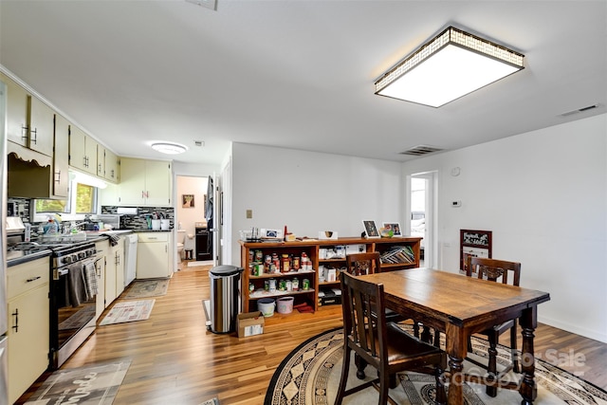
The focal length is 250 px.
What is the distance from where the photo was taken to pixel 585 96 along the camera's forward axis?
2150 millimetres

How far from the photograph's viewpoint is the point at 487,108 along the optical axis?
244cm

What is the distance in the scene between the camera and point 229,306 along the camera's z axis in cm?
271

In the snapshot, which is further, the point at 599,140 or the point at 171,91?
the point at 599,140

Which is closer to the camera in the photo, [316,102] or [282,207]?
[316,102]

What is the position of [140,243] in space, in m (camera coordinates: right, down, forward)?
(-2.93, 0.74, 4.53)

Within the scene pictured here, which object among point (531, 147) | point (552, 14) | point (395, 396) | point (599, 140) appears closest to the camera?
point (552, 14)

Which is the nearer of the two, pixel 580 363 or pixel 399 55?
pixel 399 55

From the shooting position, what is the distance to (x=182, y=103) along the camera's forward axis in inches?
92.1

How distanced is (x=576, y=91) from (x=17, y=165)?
488 cm

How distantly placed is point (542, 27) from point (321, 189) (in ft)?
9.82

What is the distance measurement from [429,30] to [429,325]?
167 centimetres

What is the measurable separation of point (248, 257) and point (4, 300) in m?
1.89

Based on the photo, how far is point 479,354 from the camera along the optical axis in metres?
2.29

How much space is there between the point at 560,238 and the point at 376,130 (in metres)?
2.39

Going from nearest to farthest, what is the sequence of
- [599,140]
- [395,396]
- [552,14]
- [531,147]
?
[552,14]
[395,396]
[599,140]
[531,147]

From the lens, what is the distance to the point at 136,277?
4.52 metres

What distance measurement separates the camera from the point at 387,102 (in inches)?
90.7

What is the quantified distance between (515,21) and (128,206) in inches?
224

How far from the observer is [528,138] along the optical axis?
3.10 meters

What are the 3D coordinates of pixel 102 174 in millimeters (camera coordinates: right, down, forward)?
(-3008, -412, 3766)

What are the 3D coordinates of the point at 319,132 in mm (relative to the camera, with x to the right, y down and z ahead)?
(196, -877, 3139)

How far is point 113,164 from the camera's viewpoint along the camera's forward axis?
4.23 meters
